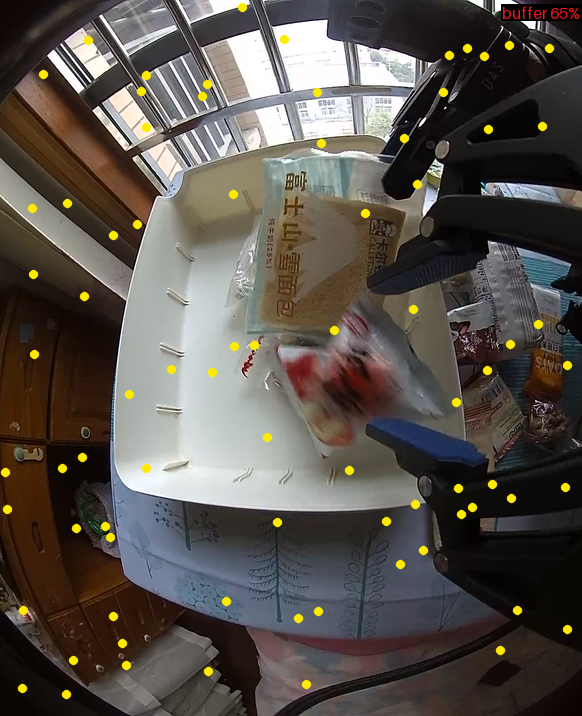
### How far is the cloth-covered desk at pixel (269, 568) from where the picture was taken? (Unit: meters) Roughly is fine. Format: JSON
{"answer_m": 0.21}

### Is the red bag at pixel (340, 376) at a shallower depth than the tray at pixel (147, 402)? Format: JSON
{"answer": true}

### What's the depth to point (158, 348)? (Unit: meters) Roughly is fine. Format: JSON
{"answer_m": 0.23}

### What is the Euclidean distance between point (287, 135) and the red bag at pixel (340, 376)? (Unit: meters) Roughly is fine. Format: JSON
{"answer_m": 1.91}

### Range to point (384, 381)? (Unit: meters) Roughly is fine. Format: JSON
{"answer_m": 0.15}

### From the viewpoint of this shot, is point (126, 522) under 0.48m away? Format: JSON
{"answer": true}

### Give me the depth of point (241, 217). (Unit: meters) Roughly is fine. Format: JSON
{"answer_m": 0.30}

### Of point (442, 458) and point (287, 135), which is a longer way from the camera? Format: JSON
{"answer": "point (287, 135)"}

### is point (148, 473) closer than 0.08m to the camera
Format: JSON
{"answer": false}

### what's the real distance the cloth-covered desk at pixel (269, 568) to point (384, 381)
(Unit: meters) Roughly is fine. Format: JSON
{"answer_m": 0.21}

